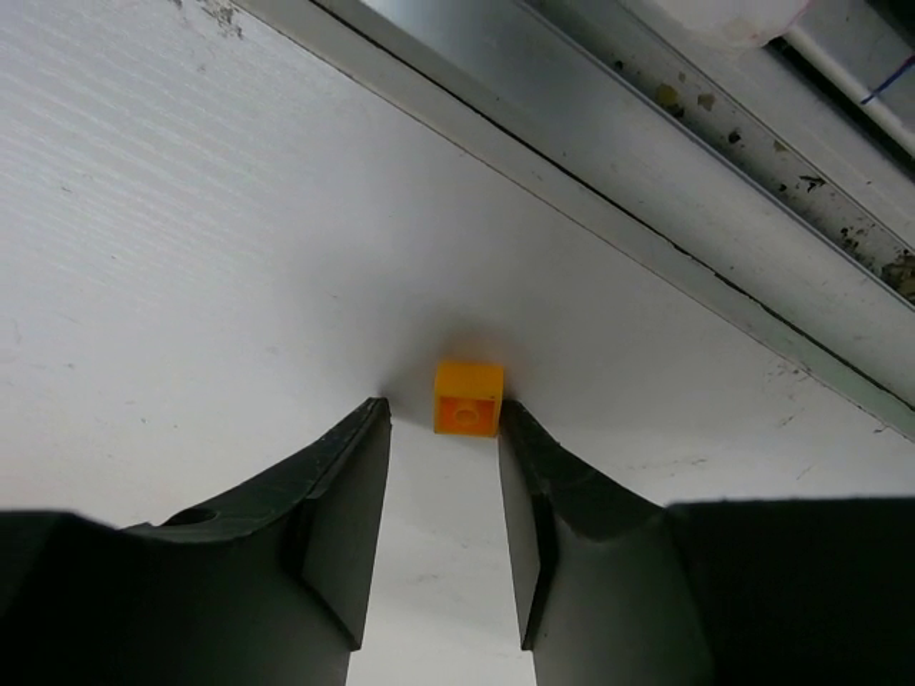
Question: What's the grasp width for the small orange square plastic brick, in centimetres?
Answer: The estimated width of the small orange square plastic brick is 1.6 cm.

